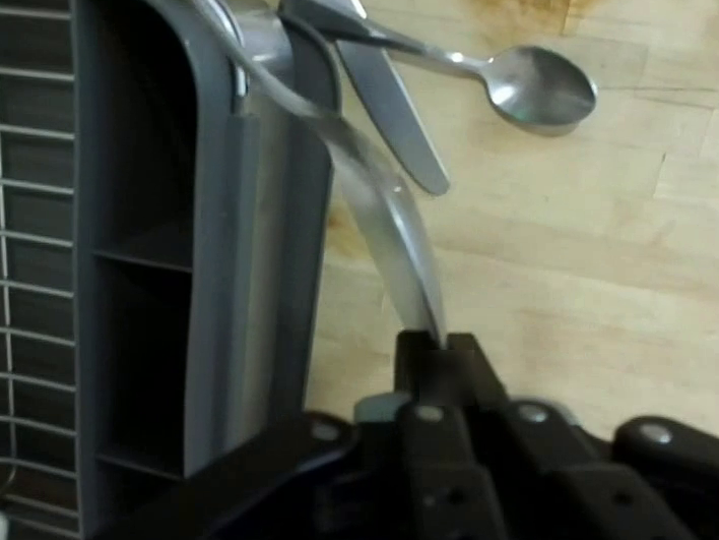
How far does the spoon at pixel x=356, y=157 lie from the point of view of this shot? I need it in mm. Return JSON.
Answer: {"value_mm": 179}
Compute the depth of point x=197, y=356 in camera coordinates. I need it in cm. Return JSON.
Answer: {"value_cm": 28.7}
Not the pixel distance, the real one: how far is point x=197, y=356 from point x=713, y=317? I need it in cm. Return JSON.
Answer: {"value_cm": 26.6}
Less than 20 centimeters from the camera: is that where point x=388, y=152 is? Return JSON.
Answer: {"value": false}
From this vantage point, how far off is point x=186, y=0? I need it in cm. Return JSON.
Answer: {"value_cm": 27.9}
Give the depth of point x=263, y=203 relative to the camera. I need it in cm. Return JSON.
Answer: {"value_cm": 32.8}
